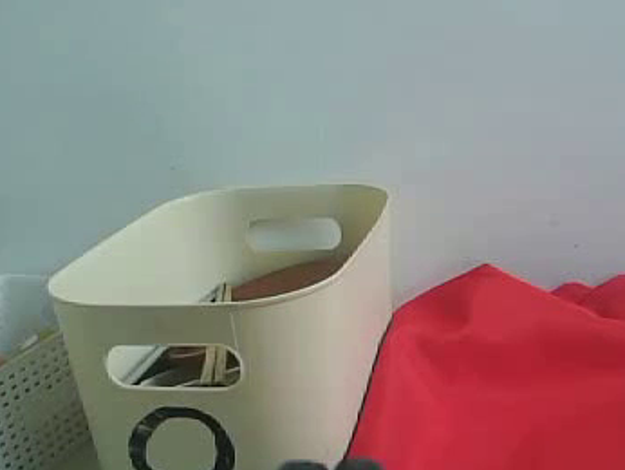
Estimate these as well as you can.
Q: Give me the depth of the spot at (246,56).
(A) 0.379 m
(B) 0.664 m
A: (B) 0.664 m
Q: Out of the spot at (271,221) and the spot at (168,308), which is closer in?
(A) the spot at (168,308)
(B) the spot at (271,221)
A: (A) the spot at (168,308)
Q: Out of the spot at (512,9) and the spot at (55,290), which one is the farther away?
(A) the spot at (512,9)
(B) the spot at (55,290)
A: (A) the spot at (512,9)
Q: Work out how far the spot at (165,64) is from the camera's viewpoint.
(A) 2.749 m
(B) 1.363 m
(C) 5.546 m
(D) 0.676 m
A: (D) 0.676 m
Q: What depth does the camera see the spot at (205,183) at?
(A) 1.042 m
(B) 0.701 m
(C) 1.549 m
(D) 0.471 m
A: (B) 0.701 m
Q: Estimate the real-world distance between the spot at (271,221) and the spot at (246,56).
(A) 0.204 m
(B) 0.077 m
(C) 0.126 m
A: (C) 0.126 m
Q: Work out how far the spot at (205,183) is from the spot at (168,308).
(A) 0.253 m
(B) 0.413 m
A: (A) 0.253 m
